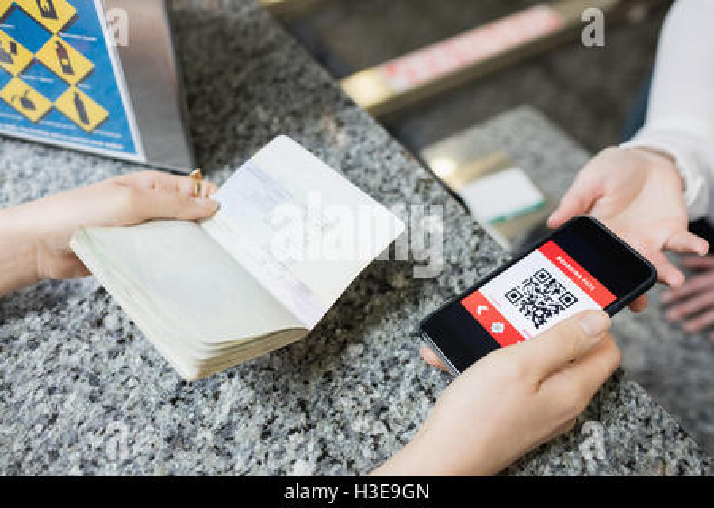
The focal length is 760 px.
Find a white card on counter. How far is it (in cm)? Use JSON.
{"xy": [502, 196], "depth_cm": 74.1}
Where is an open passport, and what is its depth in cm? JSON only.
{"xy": [241, 261], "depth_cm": 43.7}
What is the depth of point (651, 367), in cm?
70.8
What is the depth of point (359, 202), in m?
0.443
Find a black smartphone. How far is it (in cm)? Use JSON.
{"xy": [538, 292], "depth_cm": 43.7}
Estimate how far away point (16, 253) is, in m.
0.439
